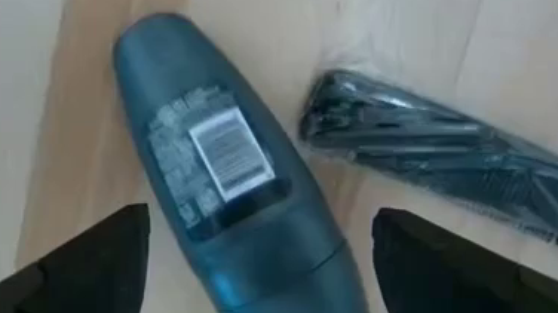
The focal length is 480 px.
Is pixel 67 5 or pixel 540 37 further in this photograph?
pixel 540 37

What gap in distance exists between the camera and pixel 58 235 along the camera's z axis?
15.6 cm

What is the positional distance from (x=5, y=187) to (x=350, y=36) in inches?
4.95

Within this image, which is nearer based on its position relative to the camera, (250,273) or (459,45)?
(250,273)

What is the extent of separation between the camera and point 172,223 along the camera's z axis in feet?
0.445

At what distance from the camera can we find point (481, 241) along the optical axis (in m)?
0.185

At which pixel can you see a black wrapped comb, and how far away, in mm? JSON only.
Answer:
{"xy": [475, 165], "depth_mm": 174}

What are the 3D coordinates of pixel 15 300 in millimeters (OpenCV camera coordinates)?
(-34, 19, 59)

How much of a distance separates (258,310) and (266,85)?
7.2cm

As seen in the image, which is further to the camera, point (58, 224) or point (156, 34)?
point (58, 224)

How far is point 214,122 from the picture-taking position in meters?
0.131

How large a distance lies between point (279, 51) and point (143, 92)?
5.0cm

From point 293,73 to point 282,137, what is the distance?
0.032 metres

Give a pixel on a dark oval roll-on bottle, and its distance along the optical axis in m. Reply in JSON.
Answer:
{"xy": [230, 260], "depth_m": 0.128}

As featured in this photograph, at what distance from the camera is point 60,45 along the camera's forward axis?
14.5 centimetres

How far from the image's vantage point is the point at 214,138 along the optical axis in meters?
0.130

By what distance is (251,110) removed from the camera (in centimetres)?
13.5

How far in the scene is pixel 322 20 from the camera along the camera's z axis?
0.160 meters

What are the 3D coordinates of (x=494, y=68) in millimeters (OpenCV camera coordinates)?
(73, -30, 174)
